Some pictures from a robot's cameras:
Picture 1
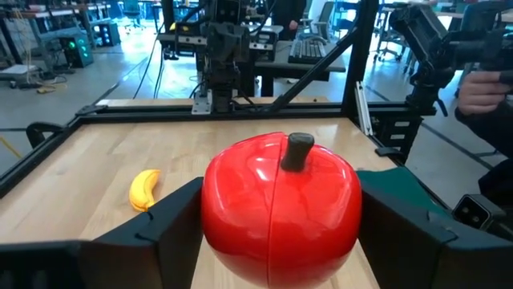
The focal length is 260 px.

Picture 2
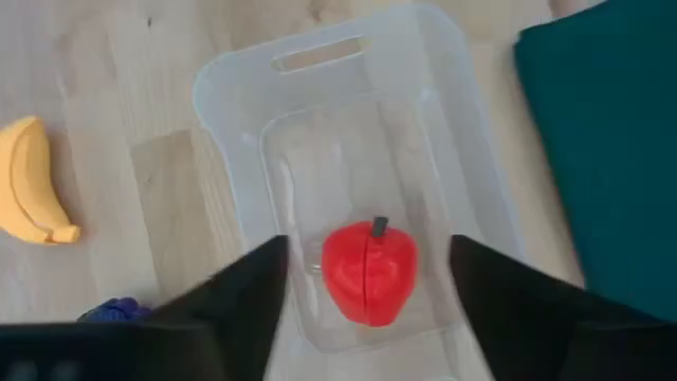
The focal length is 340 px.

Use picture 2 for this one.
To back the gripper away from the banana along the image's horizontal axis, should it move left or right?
Right.
